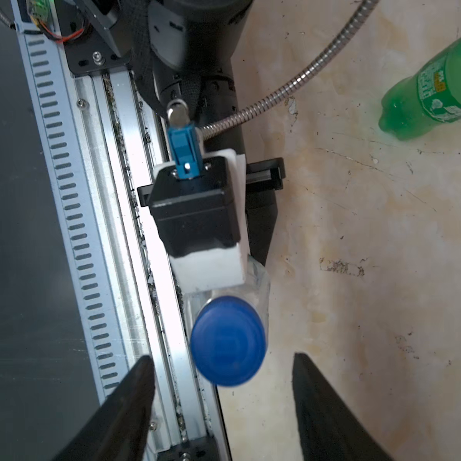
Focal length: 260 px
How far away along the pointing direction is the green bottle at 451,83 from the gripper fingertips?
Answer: roughly 18.4 cm
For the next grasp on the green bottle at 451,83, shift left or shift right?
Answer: right
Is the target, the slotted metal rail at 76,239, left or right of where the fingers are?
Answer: left
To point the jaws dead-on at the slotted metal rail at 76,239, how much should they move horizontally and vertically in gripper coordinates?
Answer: left 17.1 cm, then down 5.6 cm
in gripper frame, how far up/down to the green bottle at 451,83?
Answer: up 9.1 cm
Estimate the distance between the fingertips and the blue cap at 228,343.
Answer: roughly 1.0 cm
